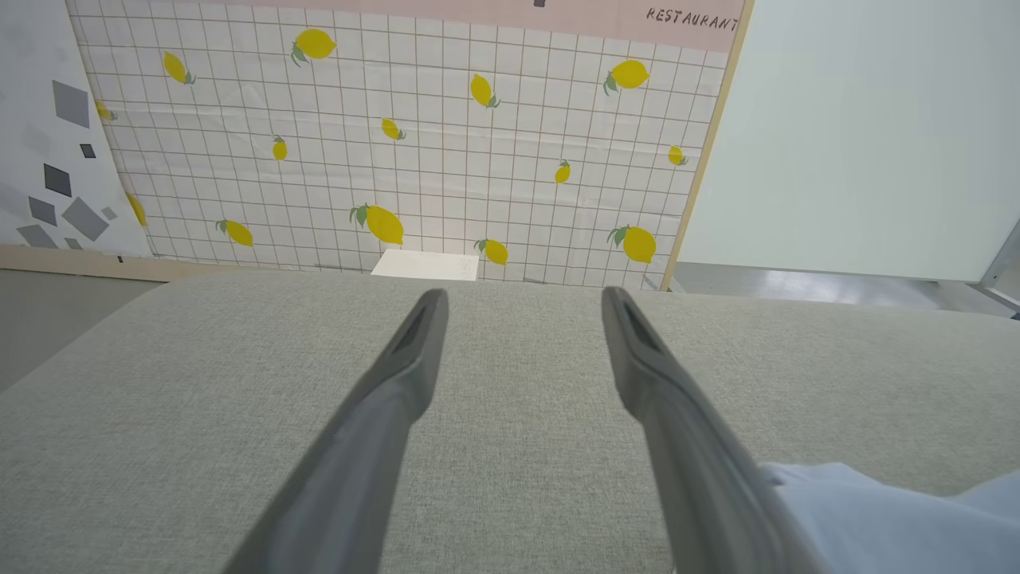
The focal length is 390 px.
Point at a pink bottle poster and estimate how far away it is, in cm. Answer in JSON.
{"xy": [338, 130], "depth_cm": 78.2}
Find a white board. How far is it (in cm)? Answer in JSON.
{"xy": [858, 184], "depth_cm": 99.9}
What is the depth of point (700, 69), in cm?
73.3
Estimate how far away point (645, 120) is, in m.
0.78
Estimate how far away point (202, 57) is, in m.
0.71
